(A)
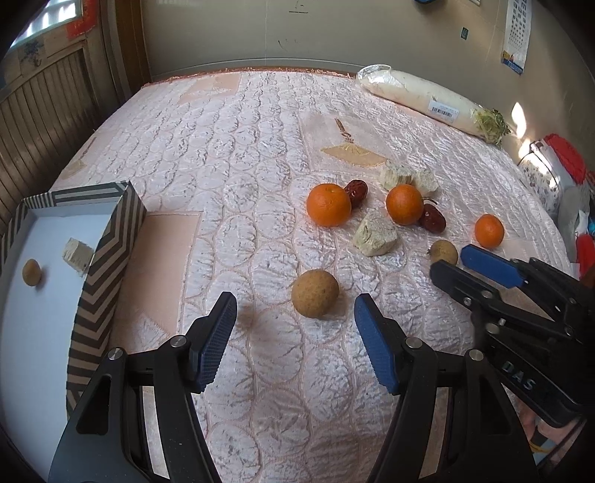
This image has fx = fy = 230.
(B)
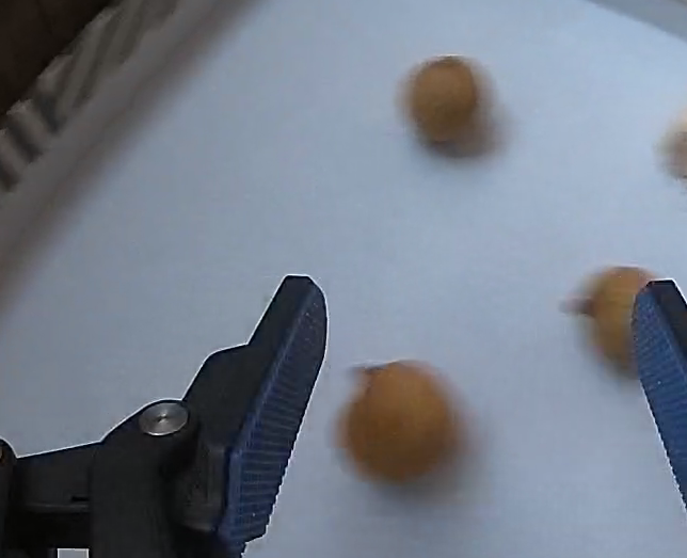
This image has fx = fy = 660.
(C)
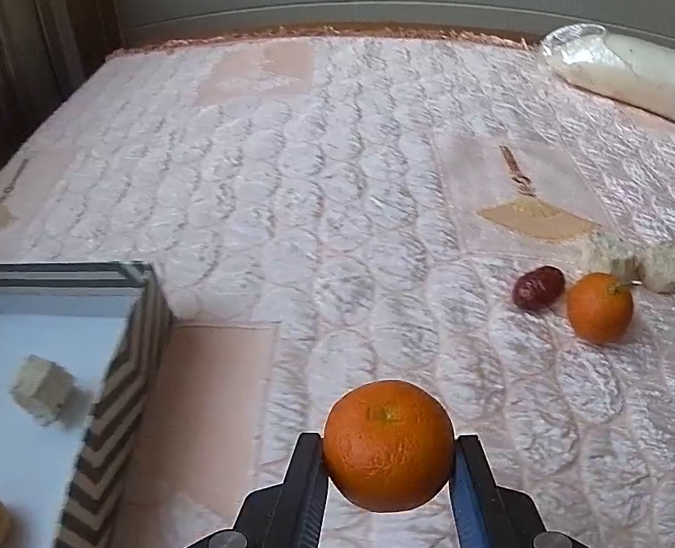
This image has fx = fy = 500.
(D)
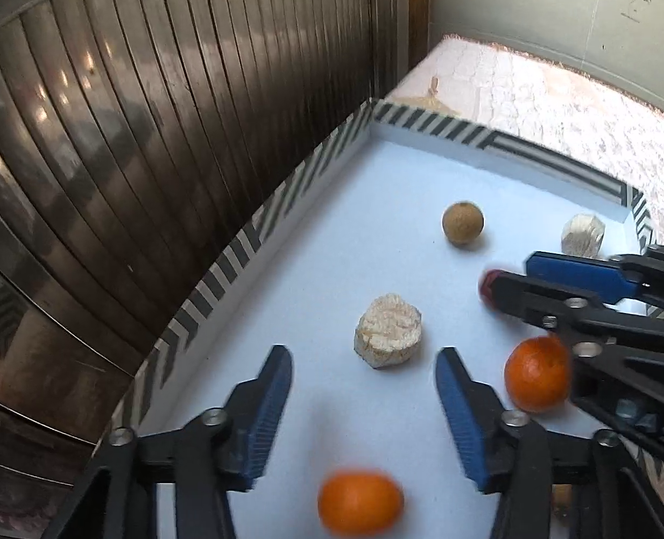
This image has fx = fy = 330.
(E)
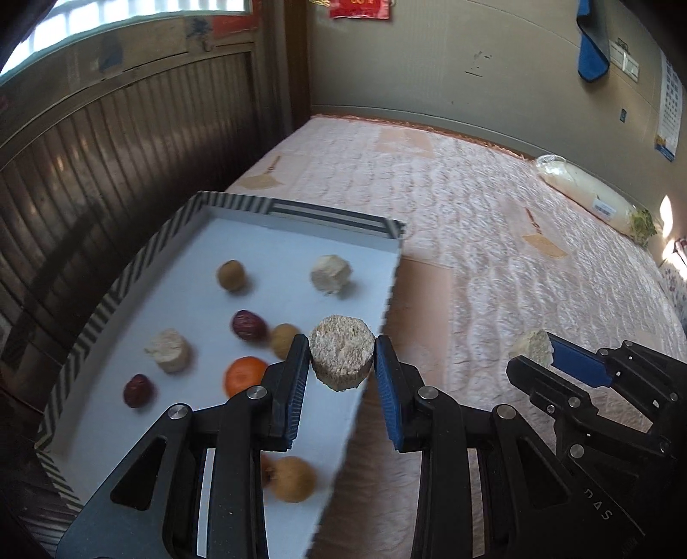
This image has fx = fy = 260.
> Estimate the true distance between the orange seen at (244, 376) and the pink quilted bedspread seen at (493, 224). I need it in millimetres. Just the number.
308
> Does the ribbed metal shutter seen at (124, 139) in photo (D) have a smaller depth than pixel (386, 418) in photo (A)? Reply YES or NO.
NO
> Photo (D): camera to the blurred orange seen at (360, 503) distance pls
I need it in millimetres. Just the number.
94
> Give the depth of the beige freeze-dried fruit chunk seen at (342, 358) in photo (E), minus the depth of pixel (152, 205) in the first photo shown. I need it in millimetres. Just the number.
-60
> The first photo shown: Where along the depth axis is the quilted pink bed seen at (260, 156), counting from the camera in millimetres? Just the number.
211
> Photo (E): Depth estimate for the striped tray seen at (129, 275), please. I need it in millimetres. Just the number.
185
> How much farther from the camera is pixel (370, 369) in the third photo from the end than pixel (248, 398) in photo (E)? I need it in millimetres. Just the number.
135
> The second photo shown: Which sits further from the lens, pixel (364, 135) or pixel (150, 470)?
pixel (364, 135)
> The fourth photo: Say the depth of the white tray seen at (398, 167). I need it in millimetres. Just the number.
231
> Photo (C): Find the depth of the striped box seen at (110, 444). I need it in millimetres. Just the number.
167
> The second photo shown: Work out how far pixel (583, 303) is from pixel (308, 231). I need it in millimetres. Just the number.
77
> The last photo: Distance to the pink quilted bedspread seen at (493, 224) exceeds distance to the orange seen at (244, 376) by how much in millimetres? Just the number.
141
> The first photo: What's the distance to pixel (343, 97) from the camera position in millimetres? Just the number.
319
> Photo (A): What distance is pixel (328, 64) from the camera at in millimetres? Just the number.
535
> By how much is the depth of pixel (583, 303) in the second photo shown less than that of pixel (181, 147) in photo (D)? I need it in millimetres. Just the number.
89
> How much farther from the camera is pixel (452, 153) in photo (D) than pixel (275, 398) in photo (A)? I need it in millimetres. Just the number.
125
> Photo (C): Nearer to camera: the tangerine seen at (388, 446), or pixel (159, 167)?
tangerine seen at (388, 446)
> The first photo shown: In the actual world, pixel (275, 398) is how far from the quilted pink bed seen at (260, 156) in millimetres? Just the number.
201
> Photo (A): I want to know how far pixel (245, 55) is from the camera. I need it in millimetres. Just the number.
497
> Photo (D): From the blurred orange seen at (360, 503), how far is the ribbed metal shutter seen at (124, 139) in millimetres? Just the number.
250
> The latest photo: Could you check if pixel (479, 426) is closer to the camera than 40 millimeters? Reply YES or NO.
NO
